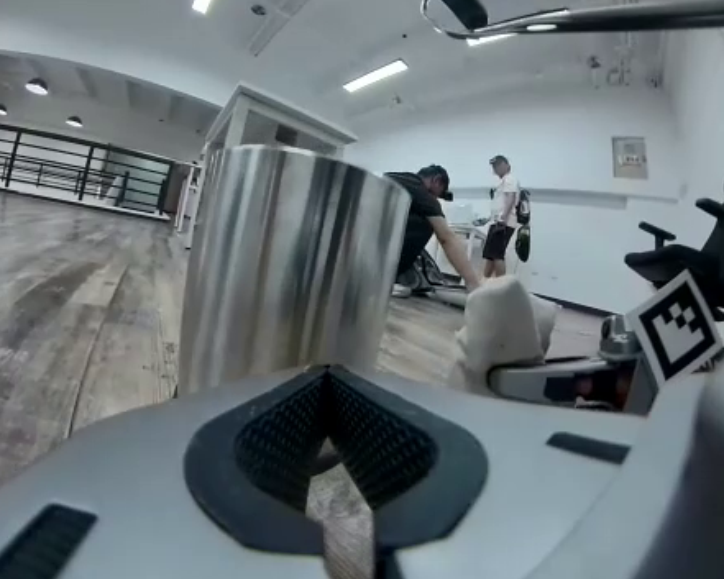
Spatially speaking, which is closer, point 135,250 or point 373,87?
point 135,250

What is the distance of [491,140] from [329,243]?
4.273m

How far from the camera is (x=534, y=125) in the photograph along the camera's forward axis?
9.101ft

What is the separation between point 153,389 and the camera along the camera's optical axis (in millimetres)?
241

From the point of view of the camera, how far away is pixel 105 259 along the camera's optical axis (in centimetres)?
61.8

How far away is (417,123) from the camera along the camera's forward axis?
4.036 m

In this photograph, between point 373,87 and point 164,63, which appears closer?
point 164,63

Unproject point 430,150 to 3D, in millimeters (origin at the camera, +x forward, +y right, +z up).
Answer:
(3933, 1288, 2413)

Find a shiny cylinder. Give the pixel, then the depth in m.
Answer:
[286, 273], 0.179 m

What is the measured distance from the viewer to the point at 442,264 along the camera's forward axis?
4.041 meters

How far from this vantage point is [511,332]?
0.661ft

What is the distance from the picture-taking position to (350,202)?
0.182 metres

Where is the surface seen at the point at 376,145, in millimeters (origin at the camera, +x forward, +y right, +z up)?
(4722, 388, 3040)

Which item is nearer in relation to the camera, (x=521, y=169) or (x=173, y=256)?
(x=173, y=256)

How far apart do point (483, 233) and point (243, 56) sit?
4.981 m

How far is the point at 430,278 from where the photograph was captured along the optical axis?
157.5cm

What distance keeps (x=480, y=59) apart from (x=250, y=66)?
387.0 cm

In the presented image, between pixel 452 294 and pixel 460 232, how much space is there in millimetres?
2066
